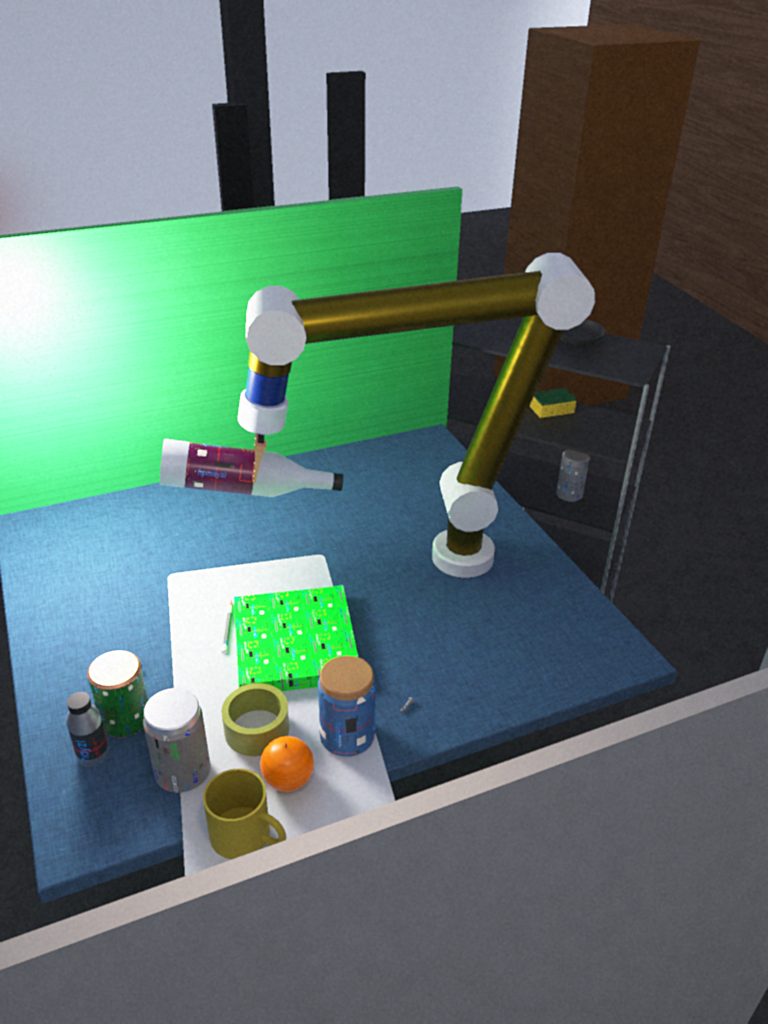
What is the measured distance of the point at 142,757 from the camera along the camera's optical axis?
1.25 meters

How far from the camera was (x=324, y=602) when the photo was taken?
4.865 feet

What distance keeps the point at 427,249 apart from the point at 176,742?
3.631 ft

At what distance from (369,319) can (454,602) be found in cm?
52.6

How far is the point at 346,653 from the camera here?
1.39 metres

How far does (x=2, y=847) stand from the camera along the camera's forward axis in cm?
204.3

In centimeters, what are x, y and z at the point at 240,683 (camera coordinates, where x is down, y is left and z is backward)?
(26.2, 21.9, -133.0)

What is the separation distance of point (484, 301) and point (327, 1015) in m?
0.94

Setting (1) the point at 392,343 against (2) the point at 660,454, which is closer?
(1) the point at 392,343

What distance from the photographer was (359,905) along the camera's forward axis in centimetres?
74.1

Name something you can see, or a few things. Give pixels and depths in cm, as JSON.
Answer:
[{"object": "jar", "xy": [346, 706], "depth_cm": 118.7}, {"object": "mug", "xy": [235, 803], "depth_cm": 117.3}]

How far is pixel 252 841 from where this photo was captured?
1109 mm

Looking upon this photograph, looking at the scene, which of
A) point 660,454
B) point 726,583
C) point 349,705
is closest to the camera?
point 349,705

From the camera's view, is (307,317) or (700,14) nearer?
(307,317)

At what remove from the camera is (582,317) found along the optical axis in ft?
4.31

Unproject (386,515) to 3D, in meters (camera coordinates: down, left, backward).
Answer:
(0.007, -0.005, -1.737)

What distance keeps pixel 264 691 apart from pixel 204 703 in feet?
0.35

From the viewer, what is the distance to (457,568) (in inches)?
61.81
